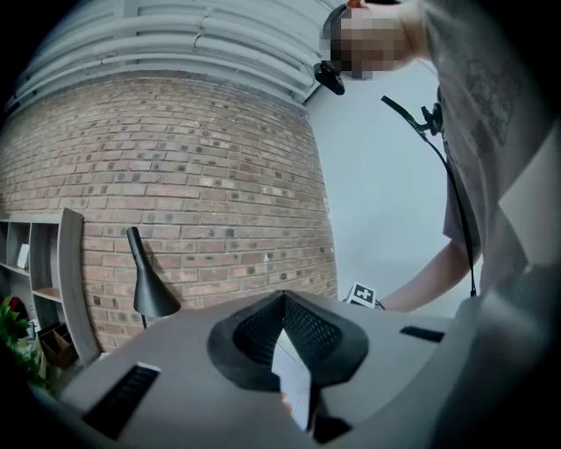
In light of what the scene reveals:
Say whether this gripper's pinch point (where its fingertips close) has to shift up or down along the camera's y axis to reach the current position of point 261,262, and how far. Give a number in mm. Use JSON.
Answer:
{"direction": "down", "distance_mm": 129}

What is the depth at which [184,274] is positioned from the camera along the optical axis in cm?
44.4

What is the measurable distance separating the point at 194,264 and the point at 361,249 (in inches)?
35.25

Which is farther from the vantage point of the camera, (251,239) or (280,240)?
(280,240)

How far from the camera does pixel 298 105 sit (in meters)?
1.096

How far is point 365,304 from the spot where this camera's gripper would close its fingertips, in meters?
0.278

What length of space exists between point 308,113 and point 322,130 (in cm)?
37.1

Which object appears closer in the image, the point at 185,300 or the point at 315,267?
the point at 185,300

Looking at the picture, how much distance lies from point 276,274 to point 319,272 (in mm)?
313

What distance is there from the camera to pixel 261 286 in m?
0.597

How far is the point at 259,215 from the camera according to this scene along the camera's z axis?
0.662 m

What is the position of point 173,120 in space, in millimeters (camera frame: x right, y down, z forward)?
(-583, -573, 492)

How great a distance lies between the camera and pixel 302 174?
88.2 centimetres

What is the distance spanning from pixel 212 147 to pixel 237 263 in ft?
1.966

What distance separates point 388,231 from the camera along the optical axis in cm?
60.4

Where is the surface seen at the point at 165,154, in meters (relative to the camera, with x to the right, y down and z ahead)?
(-0.543, -0.331, 0.463)

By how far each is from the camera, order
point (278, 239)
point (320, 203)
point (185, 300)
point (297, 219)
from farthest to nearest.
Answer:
point (320, 203) → point (297, 219) → point (278, 239) → point (185, 300)

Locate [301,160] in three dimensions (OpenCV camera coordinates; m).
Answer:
(0.159, -0.471, 0.910)

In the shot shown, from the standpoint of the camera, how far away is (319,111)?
1.016 m

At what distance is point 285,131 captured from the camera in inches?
35.06

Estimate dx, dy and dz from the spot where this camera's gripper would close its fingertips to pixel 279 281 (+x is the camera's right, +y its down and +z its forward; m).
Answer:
(-0.014, 0.241, 0.538)

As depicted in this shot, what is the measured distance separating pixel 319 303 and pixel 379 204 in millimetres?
803

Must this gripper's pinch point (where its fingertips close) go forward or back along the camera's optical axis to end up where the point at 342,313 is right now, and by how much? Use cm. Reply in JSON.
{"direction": "back", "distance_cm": 4.1}

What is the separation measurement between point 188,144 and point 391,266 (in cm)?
124.2

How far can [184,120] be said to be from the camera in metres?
0.524

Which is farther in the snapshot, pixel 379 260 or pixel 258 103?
pixel 258 103

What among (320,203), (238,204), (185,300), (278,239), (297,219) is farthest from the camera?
(320,203)
